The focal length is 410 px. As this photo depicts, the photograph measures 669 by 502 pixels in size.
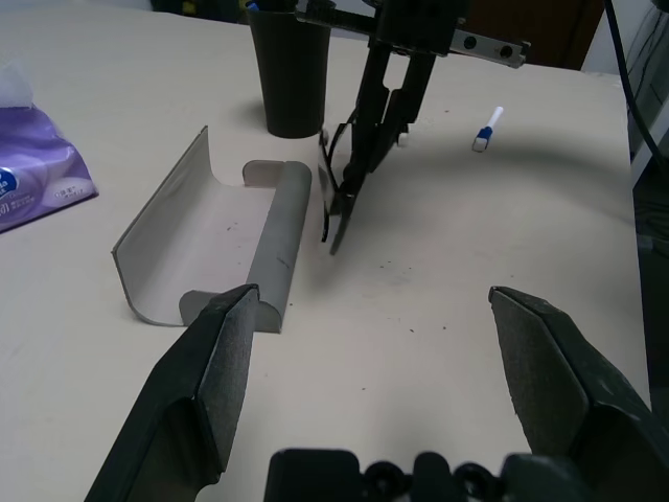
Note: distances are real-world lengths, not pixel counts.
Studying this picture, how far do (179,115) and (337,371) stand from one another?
0.369 meters

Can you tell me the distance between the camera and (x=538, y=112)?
0.474 metres

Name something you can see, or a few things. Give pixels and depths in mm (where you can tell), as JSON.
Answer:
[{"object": "black cup", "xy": [292, 69], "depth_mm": 366}, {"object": "open grey glasses case", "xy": [204, 246]}]

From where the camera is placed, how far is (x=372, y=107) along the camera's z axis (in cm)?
21.7

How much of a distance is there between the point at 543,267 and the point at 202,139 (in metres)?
0.257

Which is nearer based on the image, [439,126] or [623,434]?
[623,434]

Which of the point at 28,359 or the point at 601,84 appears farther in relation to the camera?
the point at 601,84

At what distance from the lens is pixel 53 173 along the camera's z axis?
0.966ft

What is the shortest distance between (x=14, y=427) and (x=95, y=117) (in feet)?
1.207

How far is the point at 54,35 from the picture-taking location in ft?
2.367

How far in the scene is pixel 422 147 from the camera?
1.322ft

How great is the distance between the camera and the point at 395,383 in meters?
0.204

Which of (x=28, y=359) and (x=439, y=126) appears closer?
(x=28, y=359)

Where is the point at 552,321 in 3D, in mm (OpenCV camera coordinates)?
(48, 16, 90)

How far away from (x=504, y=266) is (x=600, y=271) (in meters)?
0.062

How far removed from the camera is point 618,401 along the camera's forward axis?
70mm

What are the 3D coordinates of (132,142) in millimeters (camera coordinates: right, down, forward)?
(-199, -107, 403)

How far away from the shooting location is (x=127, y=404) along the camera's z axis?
0.636ft
